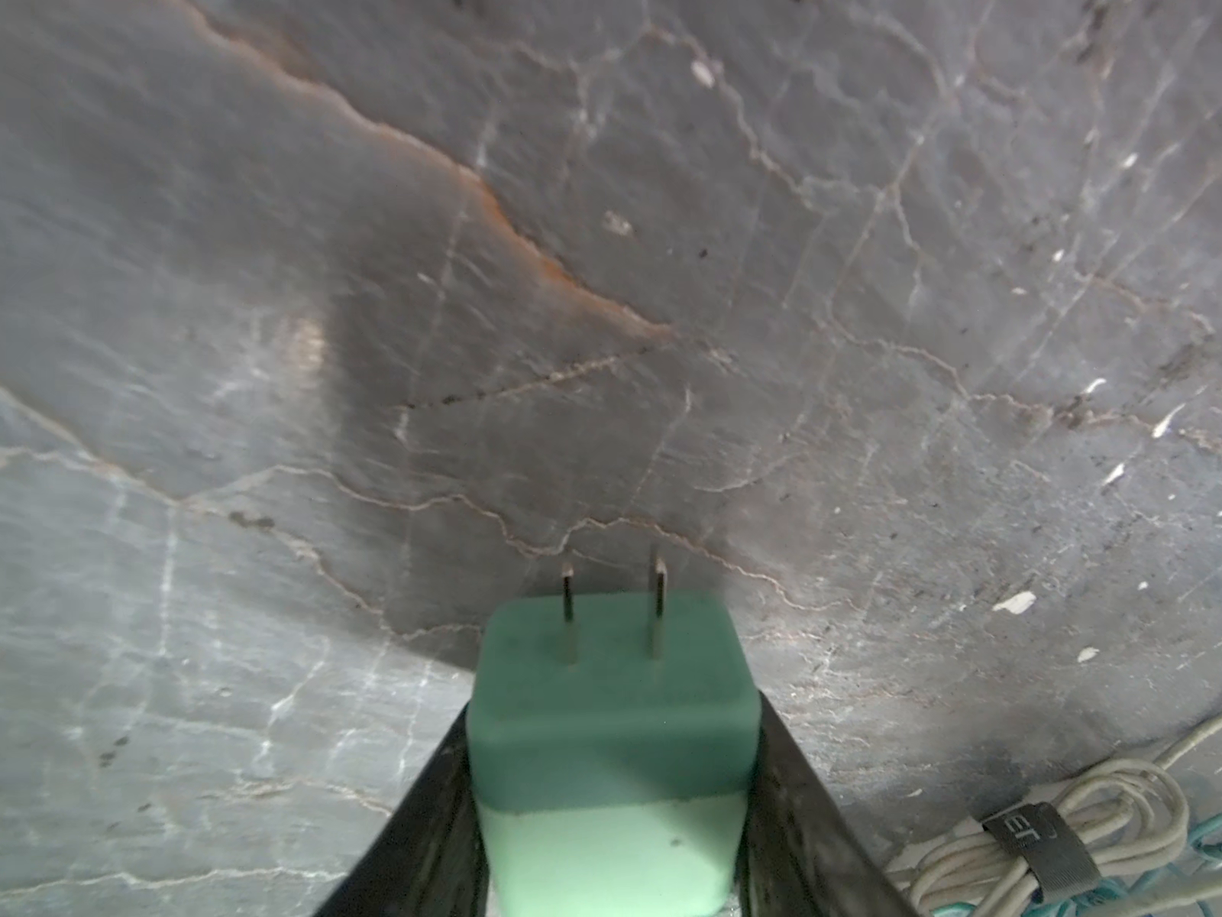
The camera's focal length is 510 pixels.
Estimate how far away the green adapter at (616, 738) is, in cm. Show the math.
Physical size ≈ 4.0 cm
Opposite edges: (467, 738), (758, 738)
Size in the image = 758 − 467 = 291 px
Depth = focal length × physical size / size in the image = 510 × 4.0 / 291 = 7.0 cm
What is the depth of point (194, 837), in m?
0.11
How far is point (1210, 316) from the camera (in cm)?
10.0
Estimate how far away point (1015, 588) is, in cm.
13.2
